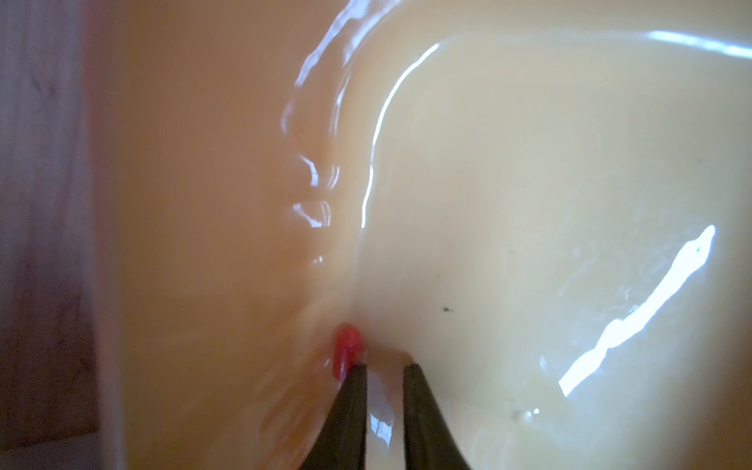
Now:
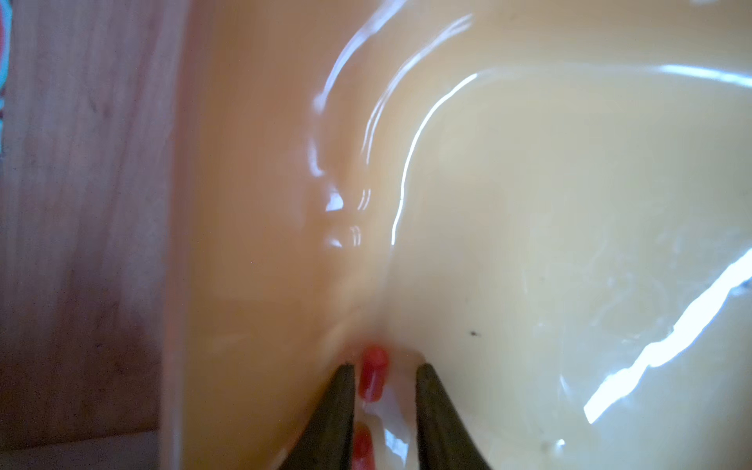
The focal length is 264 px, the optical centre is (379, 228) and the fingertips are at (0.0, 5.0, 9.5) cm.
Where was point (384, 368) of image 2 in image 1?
[356, 347]
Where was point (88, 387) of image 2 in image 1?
[52, 387]
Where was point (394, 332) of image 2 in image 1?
[368, 312]
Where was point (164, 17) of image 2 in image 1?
out of view
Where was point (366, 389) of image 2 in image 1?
[340, 370]
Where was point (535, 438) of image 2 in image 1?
[505, 407]
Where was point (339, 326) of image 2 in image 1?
[311, 308]
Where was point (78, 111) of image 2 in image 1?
[20, 90]
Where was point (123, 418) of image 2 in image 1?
[92, 415]
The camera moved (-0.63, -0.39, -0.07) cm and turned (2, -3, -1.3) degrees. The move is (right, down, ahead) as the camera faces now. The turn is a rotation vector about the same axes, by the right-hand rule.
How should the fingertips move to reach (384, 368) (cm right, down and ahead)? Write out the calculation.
Match in image 1: (356, 347)
Lens distortion: small
With the camera's turn undone = (356, 347) rotated by (-2, 3, 1.3) degrees = (367, 357)
Disparity in x = 367 - 384 = -17 px
Pixels from centre = 367 - 379 = -12 px
Depth = (focal length × move right - pixels from centre × move ahead) / disparity = (264 × (-0.63) - (-12) × (-0.07)) / (-17) = (-166.32 - 0.84) / (-17) = -167.16 / (-17) = 9.8 cm
Right of the camera ≈ 0.2 cm
Down from the camera ≈ 4.9 cm
Offset = (right, down, depth) - fingertips = (0.2, 4.9, 9.8) - (0.0, 5.0, 9.5) = (0.2, -0.1, 0.3) cm
If I closed now, would that point be between the fingertips? yes
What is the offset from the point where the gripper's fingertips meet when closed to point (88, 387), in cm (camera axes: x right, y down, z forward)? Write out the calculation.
Match in image 1: (52, 387)
Lens distortion: small, but non-square pixels can throw off triangulation
Depth by eye ≈ 17.7 cm
Right of the camera ≈ -19.6 cm
Down from the camera ≈ 10.1 cm
Offset = (right, down, depth) - fingertips = (-19.6, 10.1, 17.7) - (0.0, 5.0, 9.5) = (-19.6, 5.1, 8.2) cm
If I closed now, would that point be between the fingertips? no
